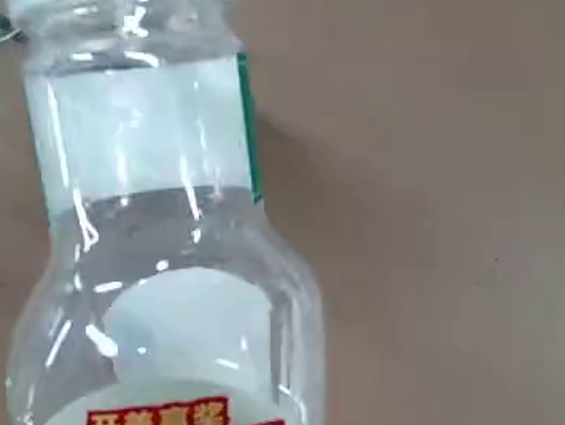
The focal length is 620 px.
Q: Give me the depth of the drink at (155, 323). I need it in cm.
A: Approximately 10.0 cm.
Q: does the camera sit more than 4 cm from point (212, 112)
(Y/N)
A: Y.
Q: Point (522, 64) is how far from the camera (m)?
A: About 0.626 m.
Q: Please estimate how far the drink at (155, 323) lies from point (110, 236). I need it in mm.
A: That's roughly 17 mm.
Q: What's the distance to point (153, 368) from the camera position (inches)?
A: I'd estimate 3.8 in.
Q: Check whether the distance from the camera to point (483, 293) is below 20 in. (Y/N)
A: N.
